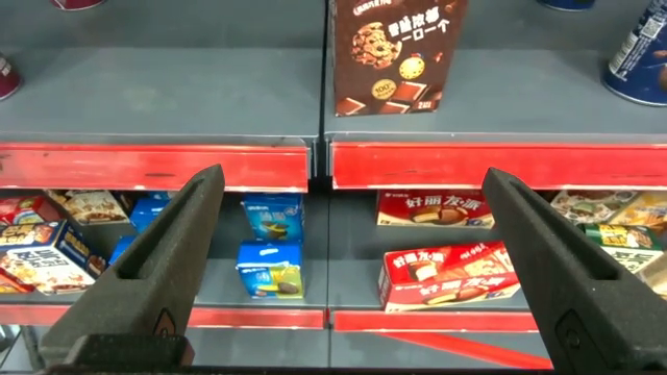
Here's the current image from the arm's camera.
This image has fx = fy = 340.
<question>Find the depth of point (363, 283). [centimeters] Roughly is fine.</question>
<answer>Somewhere near 65 cm.</answer>
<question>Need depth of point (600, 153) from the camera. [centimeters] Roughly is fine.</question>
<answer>About 29 cm.</answer>
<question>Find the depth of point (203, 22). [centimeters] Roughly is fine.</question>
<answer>It's about 41 cm away.</answer>
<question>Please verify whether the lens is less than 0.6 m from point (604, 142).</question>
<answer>yes</answer>
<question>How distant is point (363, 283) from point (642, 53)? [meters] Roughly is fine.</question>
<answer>Close to 0.51 m.</answer>
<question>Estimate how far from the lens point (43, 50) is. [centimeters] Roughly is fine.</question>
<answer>Maybe 37 cm.</answer>
